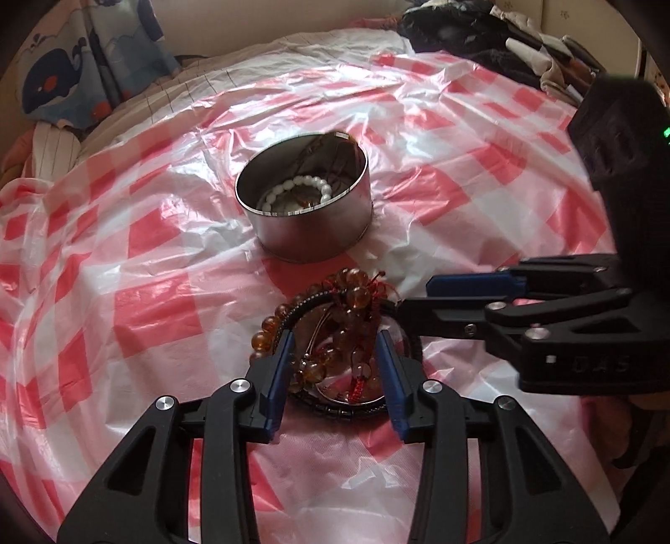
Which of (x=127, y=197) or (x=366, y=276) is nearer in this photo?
(x=366, y=276)

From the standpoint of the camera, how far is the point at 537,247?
0.547ft

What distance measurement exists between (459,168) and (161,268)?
27.0 cm

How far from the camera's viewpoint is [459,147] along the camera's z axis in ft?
0.75

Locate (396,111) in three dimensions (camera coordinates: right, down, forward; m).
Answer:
(0.085, -0.213, 0.288)

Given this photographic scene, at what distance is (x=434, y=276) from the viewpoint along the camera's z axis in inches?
5.83

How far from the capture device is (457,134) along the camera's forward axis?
0.24 m

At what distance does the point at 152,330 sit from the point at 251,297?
6.7cm

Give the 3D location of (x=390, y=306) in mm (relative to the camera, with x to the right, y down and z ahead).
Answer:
(31, 18, 136)

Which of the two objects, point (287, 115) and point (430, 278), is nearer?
point (430, 278)

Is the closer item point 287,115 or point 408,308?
point 408,308

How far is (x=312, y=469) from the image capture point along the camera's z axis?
10.2cm

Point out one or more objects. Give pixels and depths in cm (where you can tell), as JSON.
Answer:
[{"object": "round metal tin", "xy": [310, 226], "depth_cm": 15.6}, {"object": "white bead bracelet", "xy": [293, 188]}]

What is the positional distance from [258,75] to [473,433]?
0.71 meters

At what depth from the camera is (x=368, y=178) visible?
0.545ft

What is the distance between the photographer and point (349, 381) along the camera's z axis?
0.436 feet

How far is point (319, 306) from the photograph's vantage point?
0.458 ft

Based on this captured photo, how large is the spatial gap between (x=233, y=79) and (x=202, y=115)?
242mm
